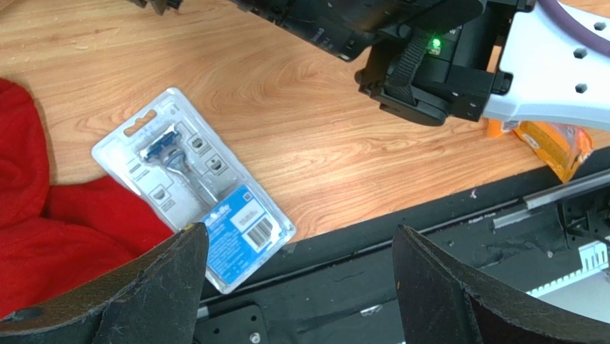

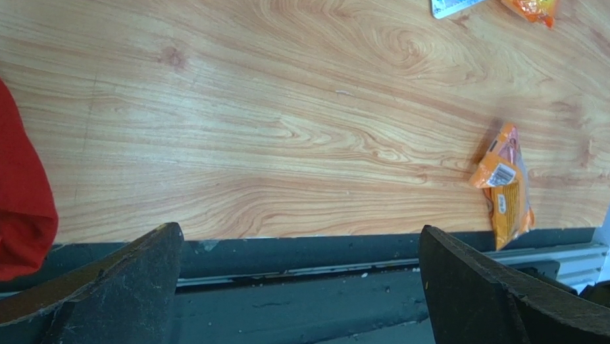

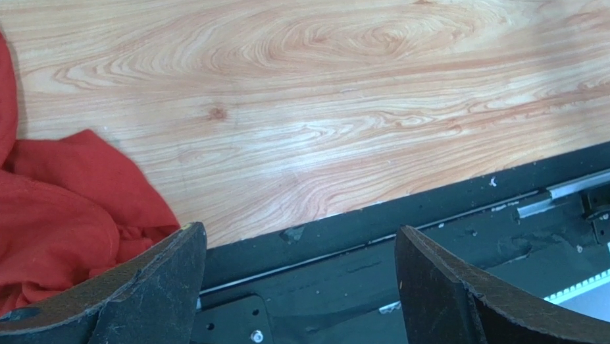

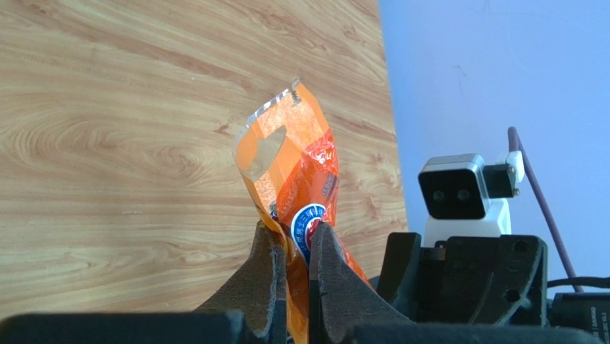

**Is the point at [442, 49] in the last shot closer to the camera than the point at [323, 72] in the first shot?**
No.

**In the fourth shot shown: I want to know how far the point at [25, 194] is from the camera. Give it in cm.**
28.3 cm.

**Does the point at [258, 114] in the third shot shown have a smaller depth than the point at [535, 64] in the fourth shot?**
Yes.

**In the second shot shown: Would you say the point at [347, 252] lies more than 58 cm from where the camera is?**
No.

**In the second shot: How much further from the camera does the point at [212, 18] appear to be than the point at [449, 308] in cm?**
14.0 cm.

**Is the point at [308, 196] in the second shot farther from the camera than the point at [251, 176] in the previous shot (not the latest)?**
No.

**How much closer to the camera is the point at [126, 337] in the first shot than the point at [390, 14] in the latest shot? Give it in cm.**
86.5 cm.

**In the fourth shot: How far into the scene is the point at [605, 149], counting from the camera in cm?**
73.7 cm.

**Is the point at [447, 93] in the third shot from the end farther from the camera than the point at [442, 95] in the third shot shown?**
No.

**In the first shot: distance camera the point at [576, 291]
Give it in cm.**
57.8 cm.

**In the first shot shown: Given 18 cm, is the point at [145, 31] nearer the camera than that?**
No.

